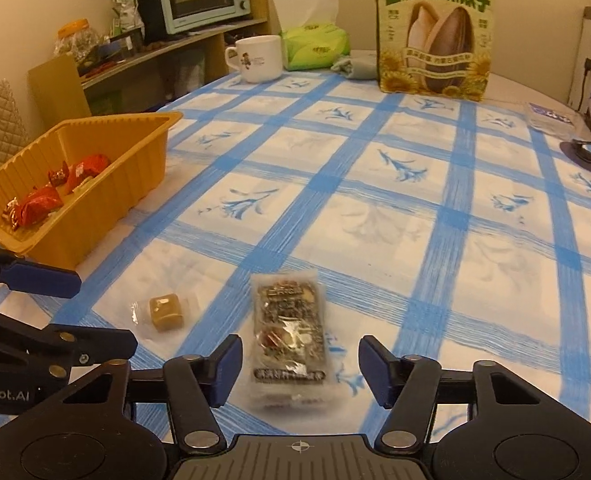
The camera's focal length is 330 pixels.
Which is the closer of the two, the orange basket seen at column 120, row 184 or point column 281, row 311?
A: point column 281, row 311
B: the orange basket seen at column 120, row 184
A: point column 281, row 311
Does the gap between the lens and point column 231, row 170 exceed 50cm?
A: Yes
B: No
B: No
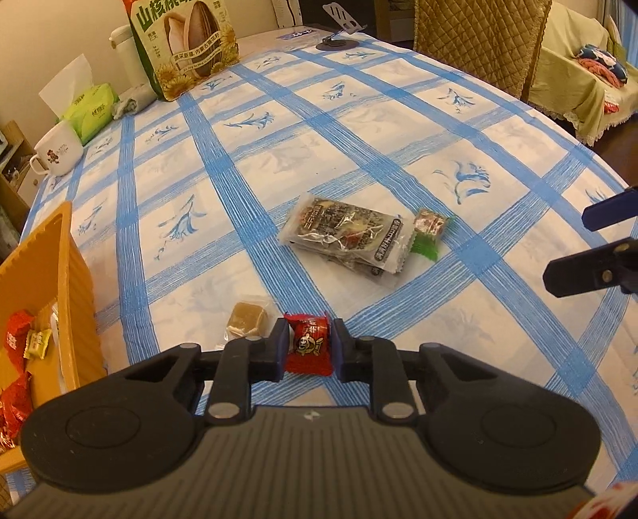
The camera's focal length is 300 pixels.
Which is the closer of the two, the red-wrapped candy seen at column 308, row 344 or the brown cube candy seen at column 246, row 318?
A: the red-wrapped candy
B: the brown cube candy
A: the red-wrapped candy
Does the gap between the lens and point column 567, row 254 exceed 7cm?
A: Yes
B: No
A: Yes
